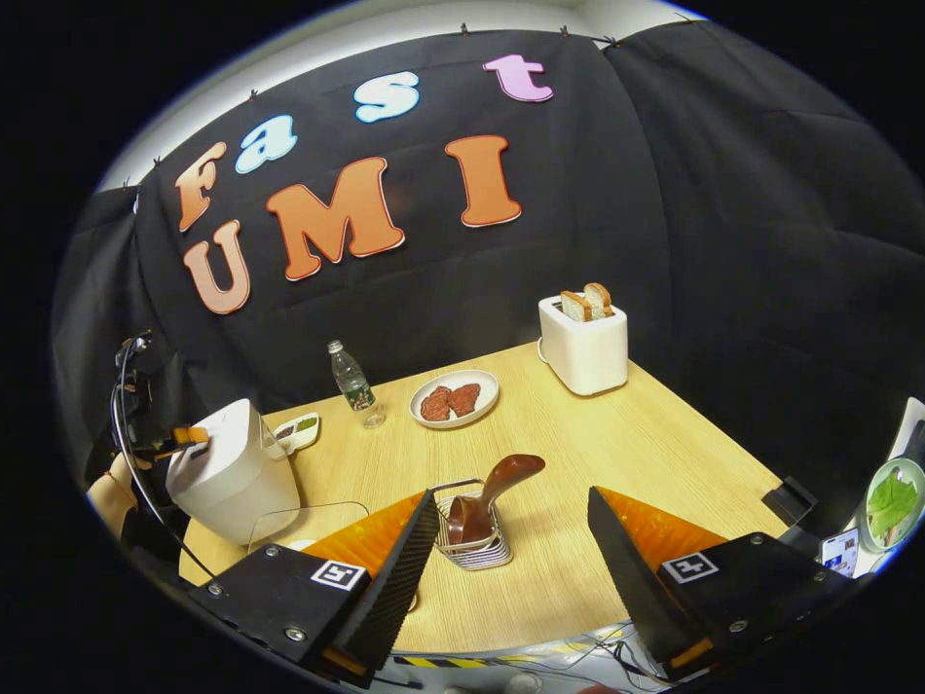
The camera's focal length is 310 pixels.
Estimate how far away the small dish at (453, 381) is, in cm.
69.3
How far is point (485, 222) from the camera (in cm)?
74.3
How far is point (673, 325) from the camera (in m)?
0.945
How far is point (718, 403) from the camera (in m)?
0.826
